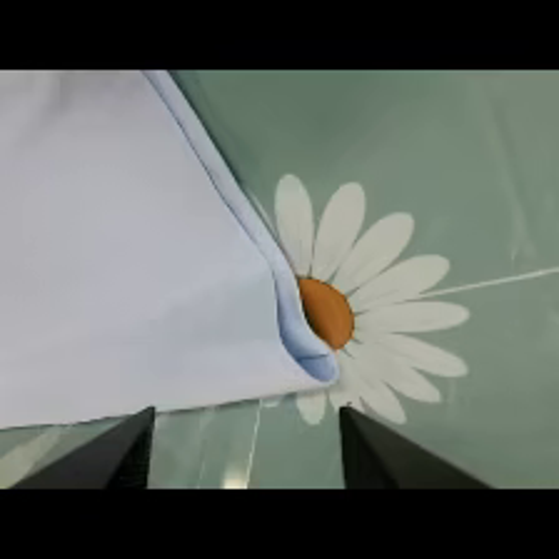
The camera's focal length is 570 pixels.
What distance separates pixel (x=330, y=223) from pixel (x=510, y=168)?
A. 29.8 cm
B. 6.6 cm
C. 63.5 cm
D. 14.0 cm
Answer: B.
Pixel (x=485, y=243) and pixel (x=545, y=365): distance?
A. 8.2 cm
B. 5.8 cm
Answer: B.
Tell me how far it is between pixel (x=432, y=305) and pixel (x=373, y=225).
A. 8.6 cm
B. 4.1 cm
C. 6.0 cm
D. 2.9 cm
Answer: B.
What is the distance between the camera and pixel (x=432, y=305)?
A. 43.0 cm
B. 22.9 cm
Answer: B.
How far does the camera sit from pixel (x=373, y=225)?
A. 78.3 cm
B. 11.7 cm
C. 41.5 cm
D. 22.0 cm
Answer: D.
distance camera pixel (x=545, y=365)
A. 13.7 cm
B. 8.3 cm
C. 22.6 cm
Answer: C.
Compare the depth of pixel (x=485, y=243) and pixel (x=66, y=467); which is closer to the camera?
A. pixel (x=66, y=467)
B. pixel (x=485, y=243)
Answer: A.
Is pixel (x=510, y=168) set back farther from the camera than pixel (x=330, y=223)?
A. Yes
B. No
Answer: B.
